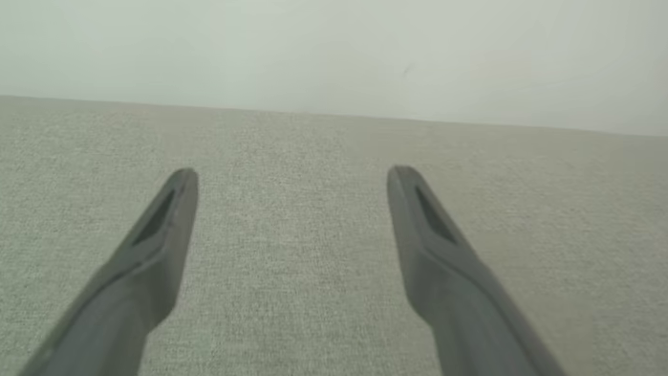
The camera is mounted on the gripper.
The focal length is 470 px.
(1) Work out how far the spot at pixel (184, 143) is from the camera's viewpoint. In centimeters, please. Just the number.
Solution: 31.9
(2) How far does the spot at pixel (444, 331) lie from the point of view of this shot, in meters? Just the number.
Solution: 0.079
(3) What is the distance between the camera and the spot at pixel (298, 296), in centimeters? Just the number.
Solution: 21.7
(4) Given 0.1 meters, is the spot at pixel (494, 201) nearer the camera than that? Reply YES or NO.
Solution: NO
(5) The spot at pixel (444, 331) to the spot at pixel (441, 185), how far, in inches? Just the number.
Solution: 9.9
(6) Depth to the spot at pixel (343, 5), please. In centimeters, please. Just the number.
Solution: 52.0
